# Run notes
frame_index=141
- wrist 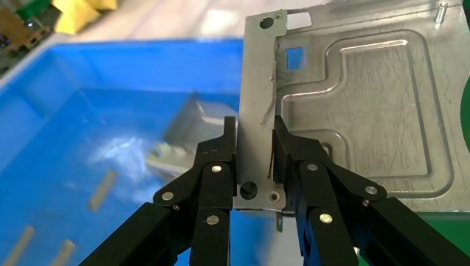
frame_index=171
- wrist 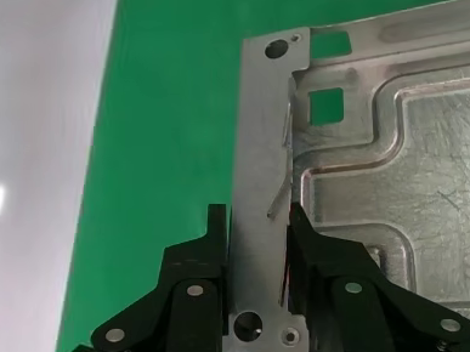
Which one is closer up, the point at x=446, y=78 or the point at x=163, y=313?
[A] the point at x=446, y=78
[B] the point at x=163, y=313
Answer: [B] the point at x=163, y=313
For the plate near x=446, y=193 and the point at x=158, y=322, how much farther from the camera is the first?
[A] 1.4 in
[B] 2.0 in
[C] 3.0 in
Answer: [C] 3.0 in
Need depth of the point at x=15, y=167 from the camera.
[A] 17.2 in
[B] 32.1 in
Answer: [A] 17.2 in
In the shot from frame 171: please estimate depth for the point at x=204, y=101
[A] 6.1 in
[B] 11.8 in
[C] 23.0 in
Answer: [B] 11.8 in
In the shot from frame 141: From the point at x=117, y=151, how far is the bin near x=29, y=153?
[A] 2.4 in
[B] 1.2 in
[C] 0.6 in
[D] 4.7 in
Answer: [D] 4.7 in
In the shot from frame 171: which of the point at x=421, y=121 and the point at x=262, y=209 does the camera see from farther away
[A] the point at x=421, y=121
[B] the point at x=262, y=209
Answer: [A] the point at x=421, y=121
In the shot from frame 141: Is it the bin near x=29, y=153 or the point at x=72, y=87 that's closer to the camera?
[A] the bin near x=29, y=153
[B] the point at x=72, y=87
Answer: [A] the bin near x=29, y=153
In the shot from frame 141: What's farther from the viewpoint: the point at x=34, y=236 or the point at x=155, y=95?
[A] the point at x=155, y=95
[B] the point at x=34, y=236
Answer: [A] the point at x=155, y=95
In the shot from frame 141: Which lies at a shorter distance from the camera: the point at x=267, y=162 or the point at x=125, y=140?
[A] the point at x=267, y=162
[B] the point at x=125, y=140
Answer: [A] the point at x=267, y=162
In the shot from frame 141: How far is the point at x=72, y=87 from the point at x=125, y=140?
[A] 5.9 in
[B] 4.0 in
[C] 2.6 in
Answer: [A] 5.9 in
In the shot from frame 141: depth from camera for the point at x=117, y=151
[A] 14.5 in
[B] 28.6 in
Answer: [A] 14.5 in
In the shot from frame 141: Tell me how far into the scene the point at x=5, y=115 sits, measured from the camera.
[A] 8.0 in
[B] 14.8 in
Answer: [B] 14.8 in
